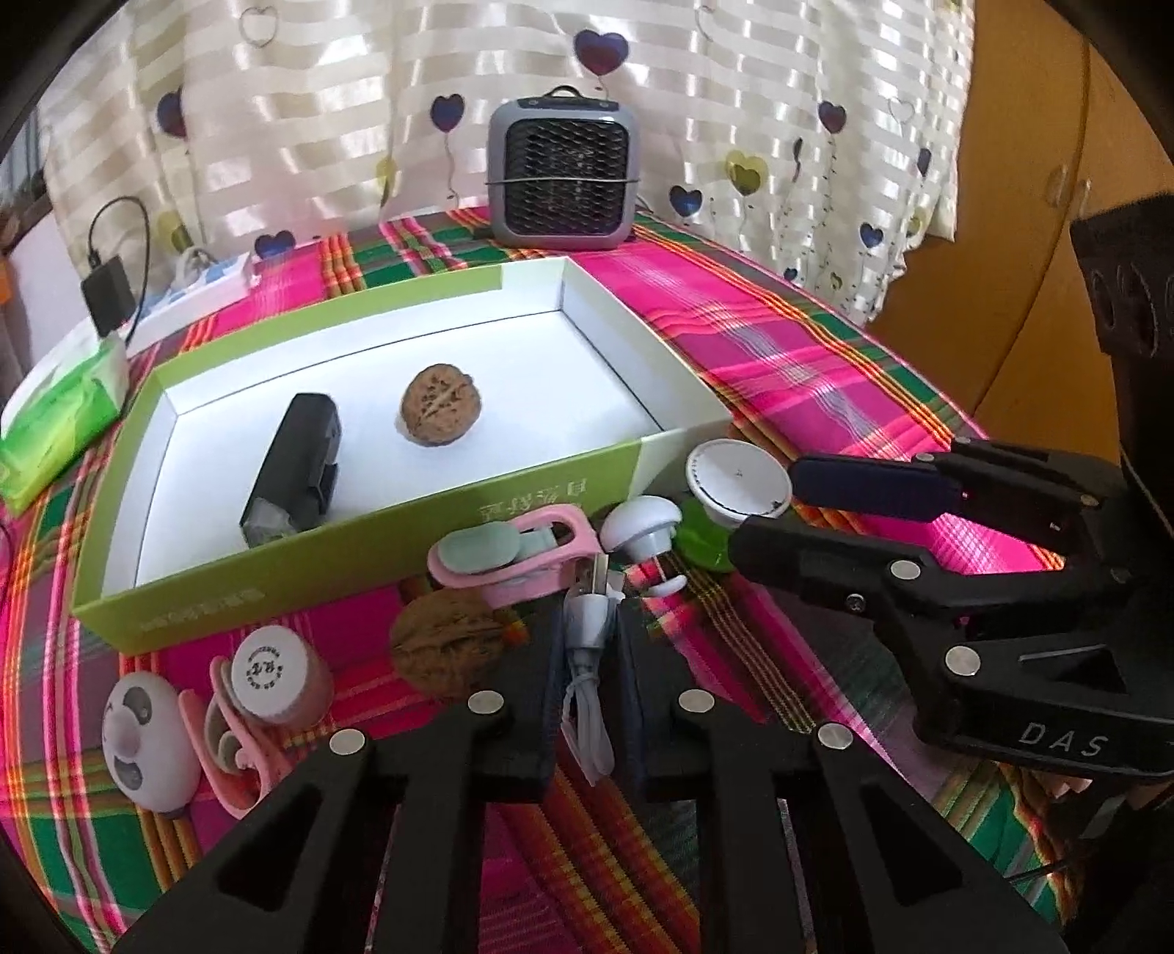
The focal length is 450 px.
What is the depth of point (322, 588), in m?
0.12
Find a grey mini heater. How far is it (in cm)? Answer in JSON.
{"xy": [564, 153], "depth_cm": 26.4}
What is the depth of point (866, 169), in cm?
50.9
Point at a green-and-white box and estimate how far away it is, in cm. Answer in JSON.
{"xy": [593, 412], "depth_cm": 19.2}
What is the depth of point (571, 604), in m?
0.12
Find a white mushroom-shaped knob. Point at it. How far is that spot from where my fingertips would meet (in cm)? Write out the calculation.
Where the fingertips would meet: pixel (586, 615), depth ~ 13.1 cm
White mushroom-shaped knob: pixel (642, 528), depth ~ 13.0 cm
Forward = object depth - fingertip depth = 13.0 - 13.1 = -0.1 cm
Right of the fingertips ~ 1.6 cm
Down from the fingertips ~ -2.6 cm
Total distance = sqrt(forward**2 + right**2 + down**2) = sqrt((-0.1)**2 + 1.6**2 + (-2.6)**2) = 3.1 cm
